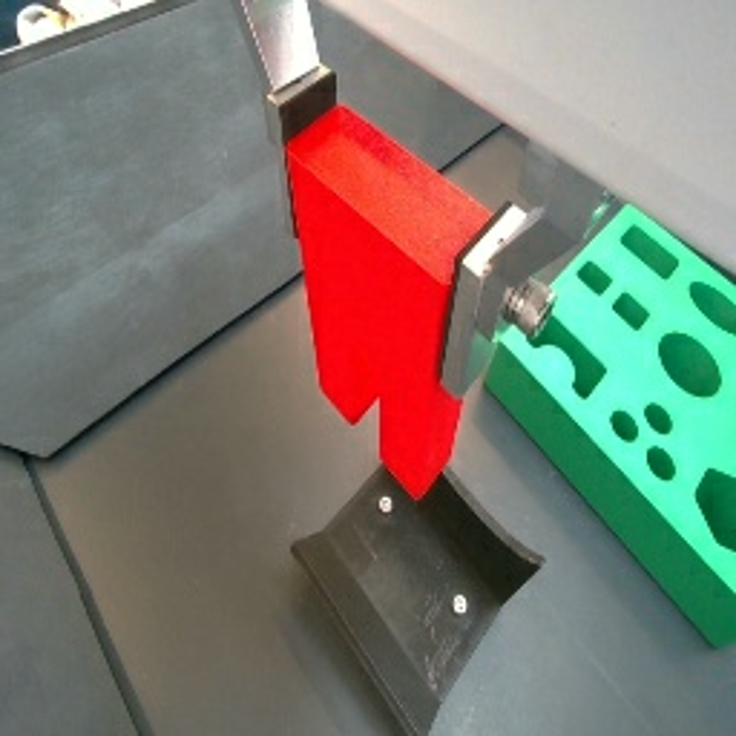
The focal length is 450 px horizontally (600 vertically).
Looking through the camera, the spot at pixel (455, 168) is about 55.5 centimetres away.
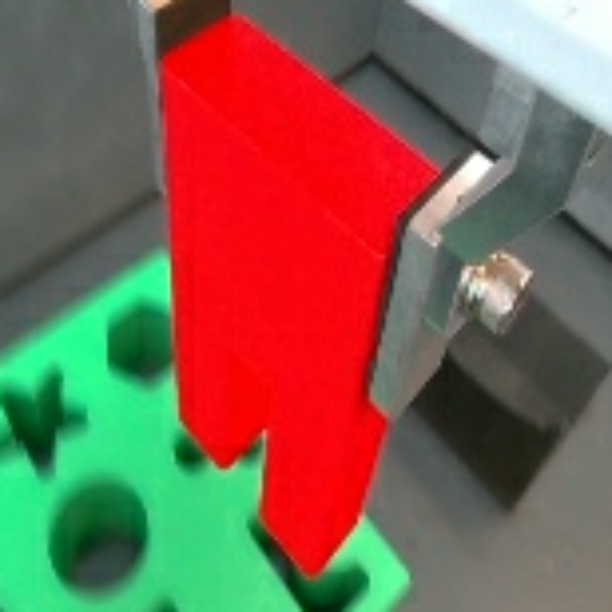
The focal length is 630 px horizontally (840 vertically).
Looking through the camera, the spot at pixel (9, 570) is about 29.6 centimetres away.
